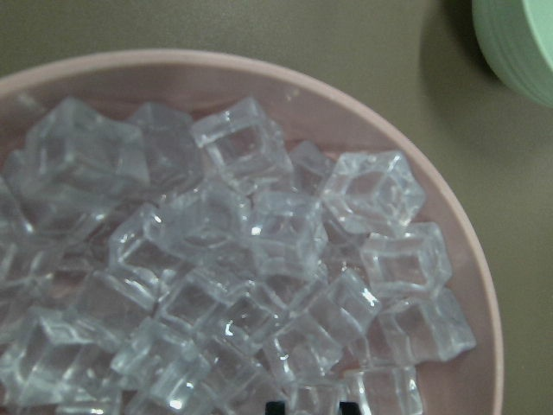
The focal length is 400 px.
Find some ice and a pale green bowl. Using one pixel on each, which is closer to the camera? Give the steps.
Ice: at (373, 194), depth: about 12.7 cm
Pale green bowl: at (513, 28), depth: about 19.7 cm
Depths: 12.7 < 19.7
Answer: ice
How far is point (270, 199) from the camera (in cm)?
13.2
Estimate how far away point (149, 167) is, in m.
0.112
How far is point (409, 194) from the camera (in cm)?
12.8
